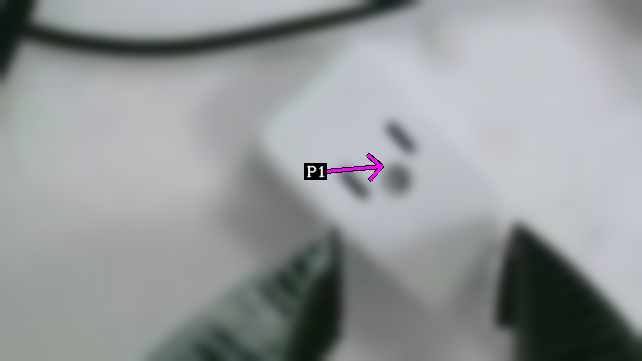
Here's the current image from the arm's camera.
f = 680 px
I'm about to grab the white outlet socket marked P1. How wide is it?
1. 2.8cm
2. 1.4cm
1
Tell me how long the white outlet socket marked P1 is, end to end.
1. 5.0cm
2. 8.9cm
1
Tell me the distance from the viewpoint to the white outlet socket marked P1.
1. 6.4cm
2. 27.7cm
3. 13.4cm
3
